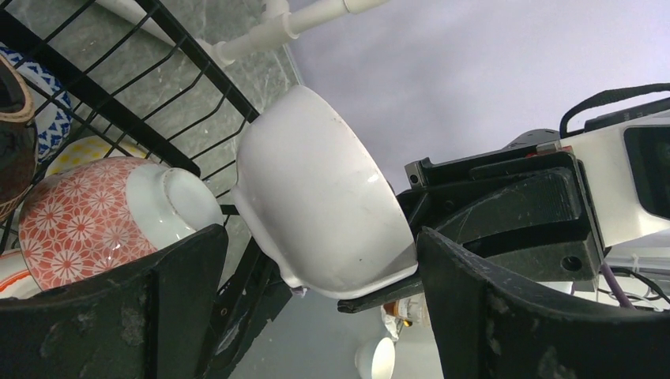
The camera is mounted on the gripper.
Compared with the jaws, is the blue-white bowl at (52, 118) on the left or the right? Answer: left
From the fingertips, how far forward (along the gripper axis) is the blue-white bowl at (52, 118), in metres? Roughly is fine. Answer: 0.17m
